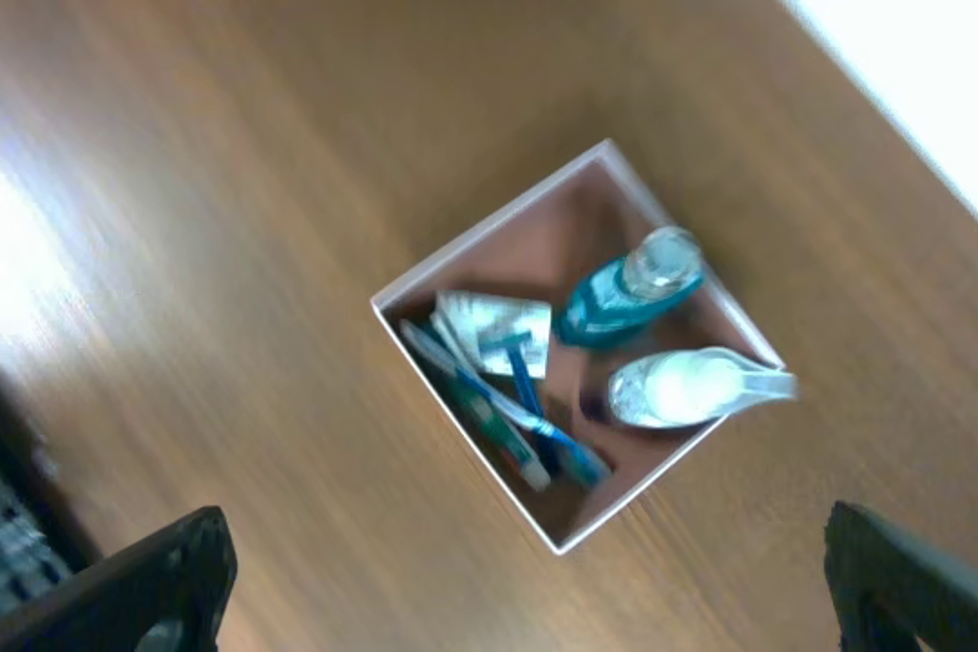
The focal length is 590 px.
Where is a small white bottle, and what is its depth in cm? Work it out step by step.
Location: (678, 384)
Edge pixels: (607, 401), (786, 371)
Span in pixels = √((786 - 607)² + (401 - 371)²) = 181 px
Real span ≈ 10.6 cm
Depth = focal length × real span / span in pixels = 590 × 10.6 / 181 = 34.6 cm
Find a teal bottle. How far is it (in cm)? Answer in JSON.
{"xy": [622, 288], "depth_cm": 33.1}
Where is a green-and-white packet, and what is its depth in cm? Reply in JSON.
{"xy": [493, 326], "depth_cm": 43.4}
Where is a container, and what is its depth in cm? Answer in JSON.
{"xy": [484, 236], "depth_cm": 38.6}
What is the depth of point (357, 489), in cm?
43.4
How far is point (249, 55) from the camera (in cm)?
48.9
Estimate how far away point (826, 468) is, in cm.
46.6
